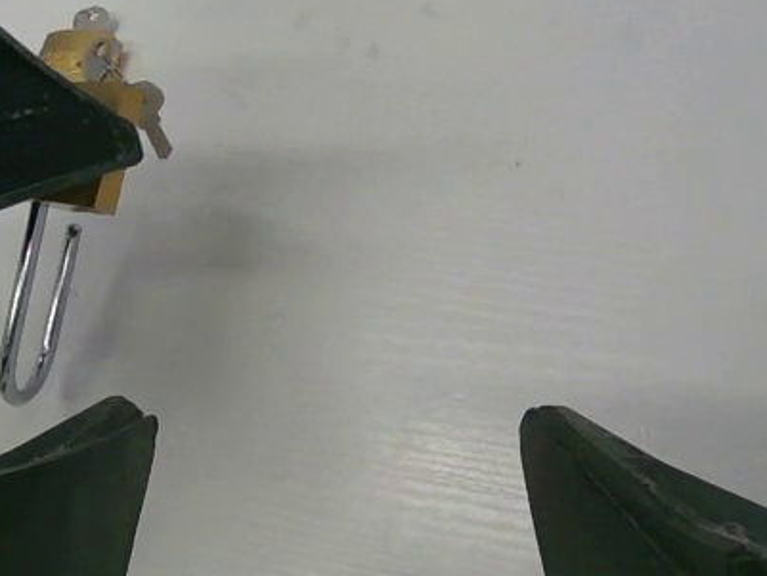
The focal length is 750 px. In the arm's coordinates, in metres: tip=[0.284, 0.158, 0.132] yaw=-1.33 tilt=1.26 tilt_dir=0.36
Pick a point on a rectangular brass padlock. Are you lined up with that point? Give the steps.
Rectangular brass padlock: at (85, 52)
Going straight down, the gripper lands at: (465, 509)
Offset right in the picture: about -0.181 m
Offset up in the picture: about 0.234 m
Picture right, in the arm's axes = (cos(yaw), sin(yaw)) = (cos(-1.33), sin(-1.33)) = (0.238, -0.971)
Picture up, in the arm's axes = (-sin(yaw), cos(yaw)) = (0.971, 0.238)
Move = offset right * picture right + offset up * picture up = -0.181 * (0.238, -0.971) + 0.234 * (0.971, 0.238) = (0.184, 0.231) m
Goal = tip + move = (0.284, 0.158) + (0.184, 0.231) = (0.468, 0.389) m
Distance to move = sqrt(0.184^2 + 0.231^2) = 0.295 m
Lined up (within 0.02 m)? 0.295 >= 0.02, so no
